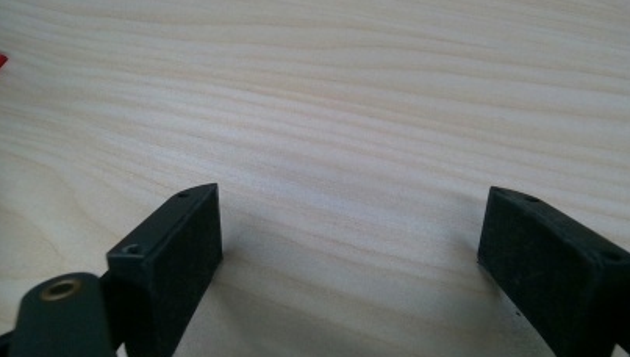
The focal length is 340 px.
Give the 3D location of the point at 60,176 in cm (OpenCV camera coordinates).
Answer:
(-8.7, -0.1, 11.5)

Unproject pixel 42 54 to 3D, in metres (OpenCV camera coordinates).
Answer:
(-0.116, -0.053, 0.145)

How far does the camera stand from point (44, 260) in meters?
0.10

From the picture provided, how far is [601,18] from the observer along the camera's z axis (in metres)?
0.15

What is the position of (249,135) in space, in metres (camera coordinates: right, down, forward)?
(-0.024, -0.016, 0.124)

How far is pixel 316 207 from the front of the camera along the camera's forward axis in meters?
0.11

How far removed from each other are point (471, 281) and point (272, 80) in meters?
0.10

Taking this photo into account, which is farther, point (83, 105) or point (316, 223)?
point (83, 105)

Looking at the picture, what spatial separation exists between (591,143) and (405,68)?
2.88 inches

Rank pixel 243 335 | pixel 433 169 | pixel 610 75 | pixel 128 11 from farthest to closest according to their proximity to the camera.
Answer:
pixel 128 11 > pixel 610 75 > pixel 433 169 > pixel 243 335

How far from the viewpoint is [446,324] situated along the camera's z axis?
93mm

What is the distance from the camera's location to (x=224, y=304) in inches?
3.75

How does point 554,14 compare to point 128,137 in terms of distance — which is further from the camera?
point 554,14

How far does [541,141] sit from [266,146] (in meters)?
0.10

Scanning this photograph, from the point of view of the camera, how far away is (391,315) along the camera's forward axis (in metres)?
0.09

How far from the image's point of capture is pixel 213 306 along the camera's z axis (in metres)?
0.10

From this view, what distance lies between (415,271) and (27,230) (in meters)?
0.12

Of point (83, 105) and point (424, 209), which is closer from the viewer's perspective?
point (424, 209)

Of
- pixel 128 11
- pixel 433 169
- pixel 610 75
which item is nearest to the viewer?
pixel 433 169

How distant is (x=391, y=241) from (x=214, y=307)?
5.5cm

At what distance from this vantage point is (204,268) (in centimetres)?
7.8

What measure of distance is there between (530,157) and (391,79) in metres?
0.06

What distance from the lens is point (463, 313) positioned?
0.308 feet
